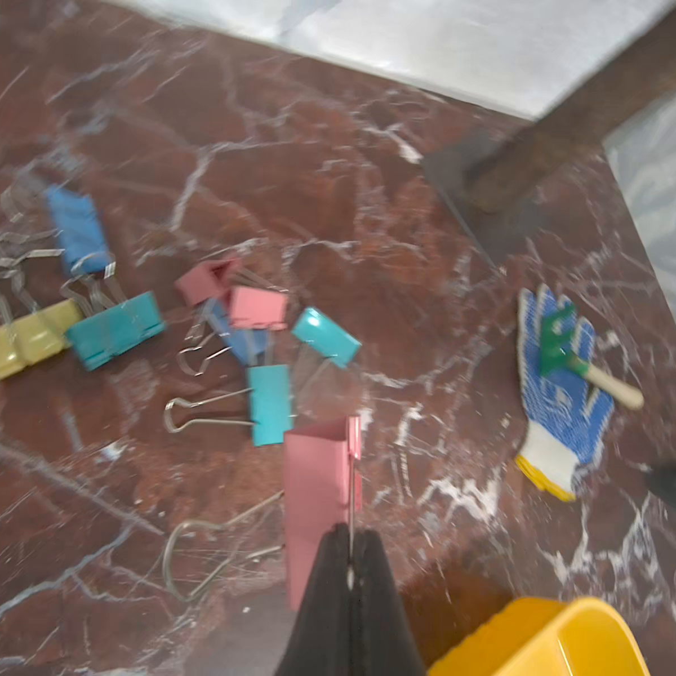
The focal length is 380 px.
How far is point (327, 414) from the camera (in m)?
0.30
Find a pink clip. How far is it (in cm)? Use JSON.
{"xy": [257, 306], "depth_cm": 27.2}
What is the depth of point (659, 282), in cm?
60.8
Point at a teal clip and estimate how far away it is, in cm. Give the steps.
Pixel: (268, 378)
Endpoints: (250, 406), (291, 403)
Size in the image = √((291 - 250)² + (406 - 403)²) = 41 px
Actual size ≈ 2.8 cm
Depth = focal length · actual size / size in the image = 380 · 2.8 / 41 = 26.0 cm
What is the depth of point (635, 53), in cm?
30.0
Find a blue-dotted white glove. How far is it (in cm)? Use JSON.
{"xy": [569, 409], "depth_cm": 41.0}
